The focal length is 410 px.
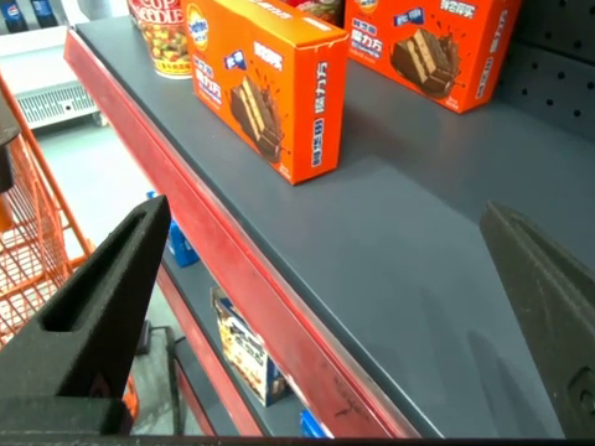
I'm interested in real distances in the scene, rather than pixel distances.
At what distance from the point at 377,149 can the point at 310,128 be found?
0.270 feet

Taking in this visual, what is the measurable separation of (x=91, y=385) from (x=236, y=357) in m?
0.50

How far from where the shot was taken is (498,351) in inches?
8.22

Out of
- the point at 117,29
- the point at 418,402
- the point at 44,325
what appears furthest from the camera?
the point at 117,29

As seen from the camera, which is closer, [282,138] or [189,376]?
[282,138]

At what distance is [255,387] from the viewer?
0.57 m

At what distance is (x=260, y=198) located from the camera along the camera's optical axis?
0.965ft

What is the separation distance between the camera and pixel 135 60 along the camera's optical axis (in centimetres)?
45.7

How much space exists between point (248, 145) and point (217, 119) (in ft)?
0.17

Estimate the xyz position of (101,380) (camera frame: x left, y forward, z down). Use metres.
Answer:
(0.039, 0.079, 0.031)

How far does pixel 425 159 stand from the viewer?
1.084 ft

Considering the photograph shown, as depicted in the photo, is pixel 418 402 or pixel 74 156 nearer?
pixel 418 402

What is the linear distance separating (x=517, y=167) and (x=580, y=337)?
0.28 meters

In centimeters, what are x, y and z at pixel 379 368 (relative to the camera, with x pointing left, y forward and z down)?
(-4.1, 20.2, 7.3)

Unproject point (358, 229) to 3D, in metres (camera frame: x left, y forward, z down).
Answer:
(-0.041, 0.272, 0.004)

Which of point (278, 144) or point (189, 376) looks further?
point (189, 376)

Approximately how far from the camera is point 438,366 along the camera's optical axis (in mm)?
204

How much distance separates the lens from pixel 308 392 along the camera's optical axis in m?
0.24

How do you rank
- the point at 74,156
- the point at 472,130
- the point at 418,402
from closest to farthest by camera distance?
the point at 418,402 < the point at 472,130 < the point at 74,156

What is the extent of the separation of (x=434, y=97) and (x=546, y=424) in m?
0.32

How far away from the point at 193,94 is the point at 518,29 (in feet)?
1.08

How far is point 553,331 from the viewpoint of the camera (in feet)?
0.30

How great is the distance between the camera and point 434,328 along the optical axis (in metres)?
0.22
